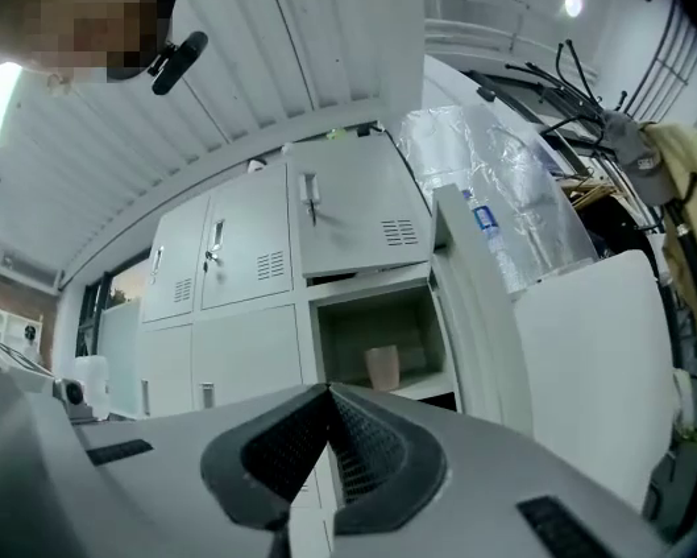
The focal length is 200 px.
Compare the depth of the door near (480,326) and the surface at (149,201); which is closer to the camera? Reply in plain English.
=> Of the door near (480,326) and the surface at (149,201), the lower depth value goes to the door near (480,326).
distance from camera to the surface at (394,144)? (Unit: cm) Reply in plain English.
=> The surface at (394,144) sits 53.2 cm from the camera.
What's the depth of the surface at (480,377) in this frame? (Unit: cm) Reply in plain English.
=> Judging by eye, the surface at (480,377) is 17.2 cm from the camera.
Work out how far the surface at (451,227) is from the camera's viewpoint. (Unit: cm) Reply in plain English.
=> Seen from the camera, the surface at (451,227) lies at a depth of 15.0 cm.
How far is the surface at (480,377) away from the door near (480,326)? (Unit: cm) Reply in plain English.
=> Taking depth into account, the surface at (480,377) and the door near (480,326) are 5.7 cm apart.
How far does the camera sit from the surface at (187,129)? (Unit: cm) Reply in plain English.
=> The surface at (187,129) sits 102.4 cm from the camera.
Checking: how far is the surface at (406,343) from my camera right now? (Unit: cm) Reply in plain English.
=> From the viewpoint of this photo, the surface at (406,343) is 69.8 cm away.
